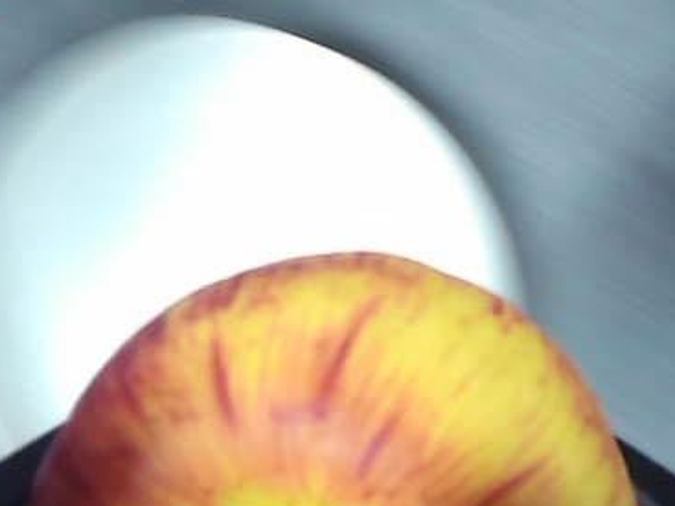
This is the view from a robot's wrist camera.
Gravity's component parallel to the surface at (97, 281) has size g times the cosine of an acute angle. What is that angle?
85 degrees
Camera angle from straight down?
10 degrees
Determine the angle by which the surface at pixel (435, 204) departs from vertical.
61 degrees
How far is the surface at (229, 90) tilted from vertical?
56 degrees
